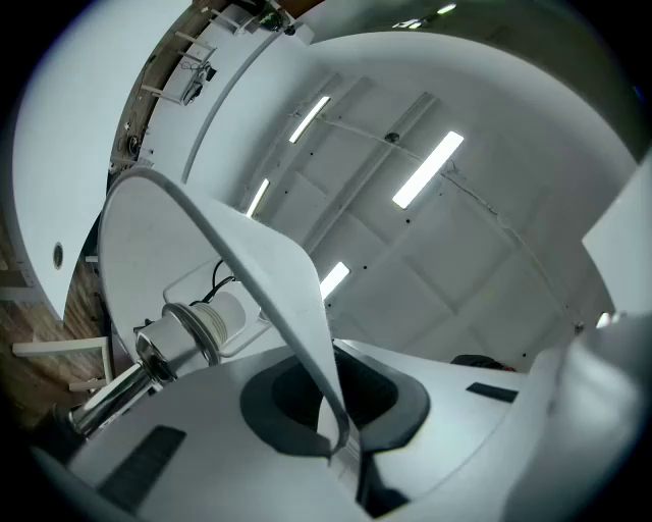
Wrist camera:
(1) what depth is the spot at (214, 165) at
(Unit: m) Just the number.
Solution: 2.980
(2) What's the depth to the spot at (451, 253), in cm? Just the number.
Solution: 195.8
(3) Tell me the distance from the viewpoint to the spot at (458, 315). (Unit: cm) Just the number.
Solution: 192.7
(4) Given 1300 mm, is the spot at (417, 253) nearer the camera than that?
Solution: No
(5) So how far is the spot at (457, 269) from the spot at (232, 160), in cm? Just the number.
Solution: 534.6
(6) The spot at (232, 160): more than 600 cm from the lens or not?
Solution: No
